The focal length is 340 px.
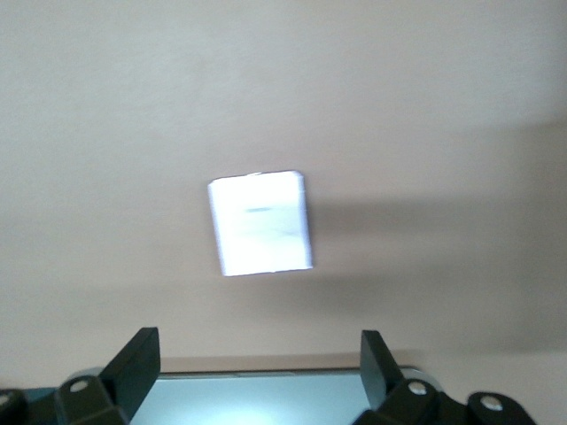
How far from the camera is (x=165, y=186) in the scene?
11.73 inches

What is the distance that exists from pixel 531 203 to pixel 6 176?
46.1cm

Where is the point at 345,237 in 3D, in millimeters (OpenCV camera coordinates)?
(54, 21, 306)

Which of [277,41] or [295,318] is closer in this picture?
[277,41]

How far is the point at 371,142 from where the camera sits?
0.948ft

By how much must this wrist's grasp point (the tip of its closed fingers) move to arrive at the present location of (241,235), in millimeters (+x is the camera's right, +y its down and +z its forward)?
(-28, -41, 140)

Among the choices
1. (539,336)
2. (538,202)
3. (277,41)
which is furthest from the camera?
(539,336)

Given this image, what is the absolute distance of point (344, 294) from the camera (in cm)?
31.6

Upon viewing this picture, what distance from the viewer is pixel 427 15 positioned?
0.269m

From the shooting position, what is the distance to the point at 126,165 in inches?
11.60

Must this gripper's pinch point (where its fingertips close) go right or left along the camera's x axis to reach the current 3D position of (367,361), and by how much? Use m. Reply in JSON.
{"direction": "right", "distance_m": 0.043}

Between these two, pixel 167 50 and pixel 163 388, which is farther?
pixel 163 388

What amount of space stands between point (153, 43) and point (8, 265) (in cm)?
24.1

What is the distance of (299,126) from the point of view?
287mm

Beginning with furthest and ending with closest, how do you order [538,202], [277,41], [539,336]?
[539,336], [538,202], [277,41]

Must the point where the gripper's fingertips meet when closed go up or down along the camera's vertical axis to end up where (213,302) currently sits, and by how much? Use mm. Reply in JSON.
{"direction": "down", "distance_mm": 23}

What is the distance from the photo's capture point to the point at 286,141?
0.949ft

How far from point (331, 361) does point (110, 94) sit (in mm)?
312

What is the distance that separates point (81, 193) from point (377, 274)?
0.274 meters

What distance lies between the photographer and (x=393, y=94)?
281mm

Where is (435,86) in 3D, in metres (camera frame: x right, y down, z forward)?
(0.123, -0.105, 0.280)

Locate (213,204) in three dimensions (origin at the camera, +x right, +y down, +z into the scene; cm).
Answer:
(-6.3, -0.9, 30.0)

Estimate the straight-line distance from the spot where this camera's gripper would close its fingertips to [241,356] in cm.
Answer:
18.7

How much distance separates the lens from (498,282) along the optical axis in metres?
0.313

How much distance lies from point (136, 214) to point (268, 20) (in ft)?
0.648

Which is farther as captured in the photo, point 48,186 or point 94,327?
point 94,327

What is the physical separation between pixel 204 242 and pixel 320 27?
204 millimetres
